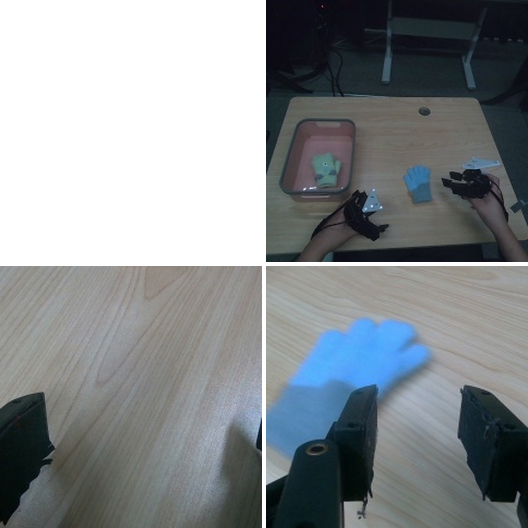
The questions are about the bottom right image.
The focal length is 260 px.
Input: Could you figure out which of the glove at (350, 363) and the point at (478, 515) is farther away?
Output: glove at (350, 363)
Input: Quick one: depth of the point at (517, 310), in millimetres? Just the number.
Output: 213
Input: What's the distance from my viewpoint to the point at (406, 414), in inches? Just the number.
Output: 6.9
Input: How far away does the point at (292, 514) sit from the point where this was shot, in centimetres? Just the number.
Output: 5.1
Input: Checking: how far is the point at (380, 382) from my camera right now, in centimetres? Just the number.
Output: 17.9
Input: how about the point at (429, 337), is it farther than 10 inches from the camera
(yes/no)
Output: no
